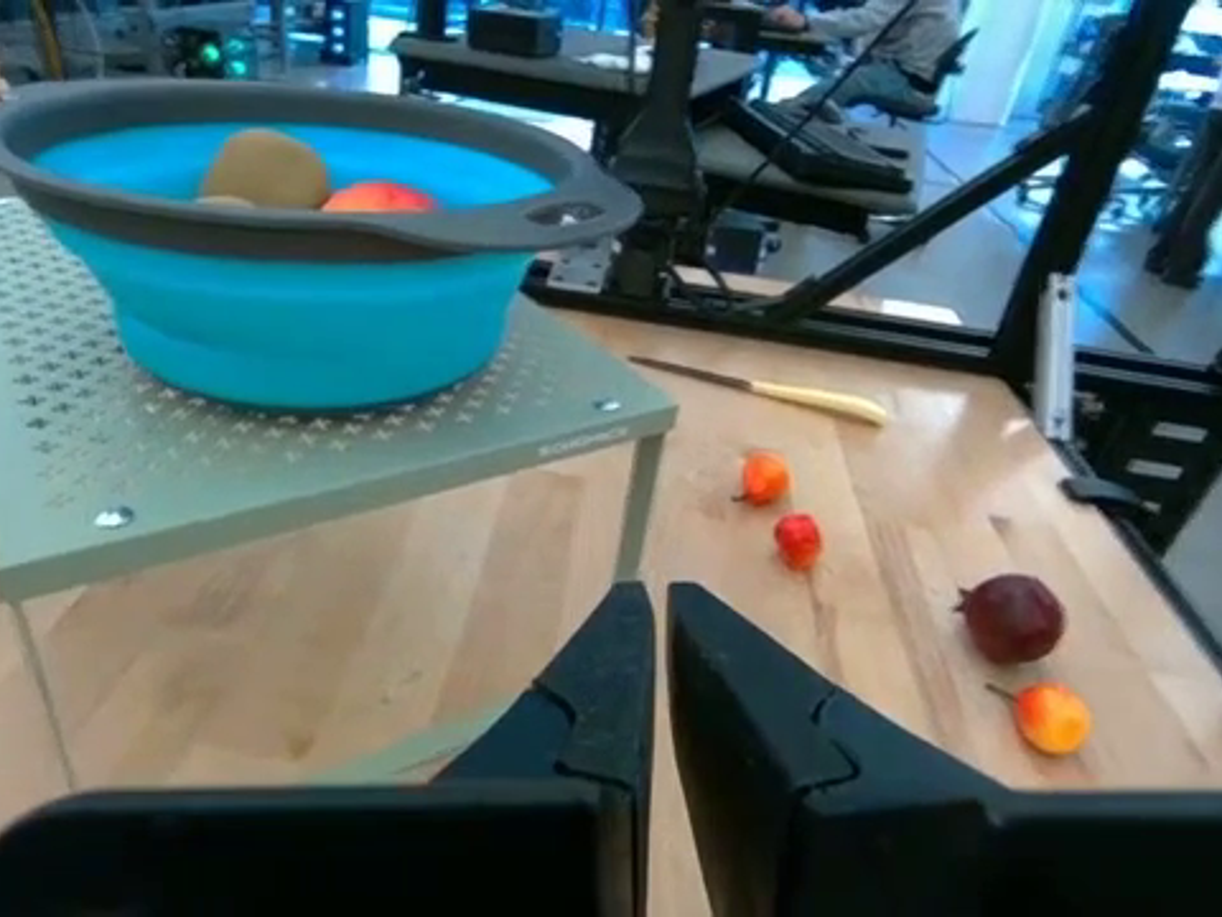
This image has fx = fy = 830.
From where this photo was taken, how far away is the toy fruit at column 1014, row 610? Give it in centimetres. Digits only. 43
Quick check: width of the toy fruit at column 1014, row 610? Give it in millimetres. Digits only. 48
